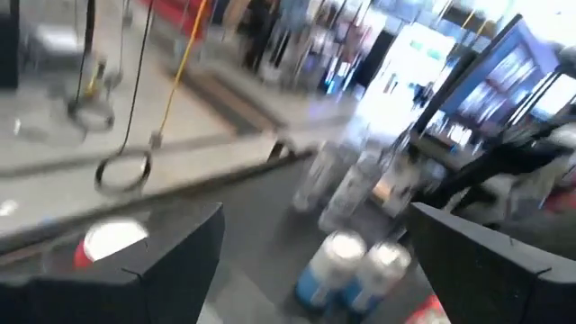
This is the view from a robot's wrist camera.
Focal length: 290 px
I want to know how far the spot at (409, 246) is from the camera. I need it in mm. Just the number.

793

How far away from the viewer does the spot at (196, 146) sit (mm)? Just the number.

2231

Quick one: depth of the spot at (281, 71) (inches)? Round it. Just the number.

172

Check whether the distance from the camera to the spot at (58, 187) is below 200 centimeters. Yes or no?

yes

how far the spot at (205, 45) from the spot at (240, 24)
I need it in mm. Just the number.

612

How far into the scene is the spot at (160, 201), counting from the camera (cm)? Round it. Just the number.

51

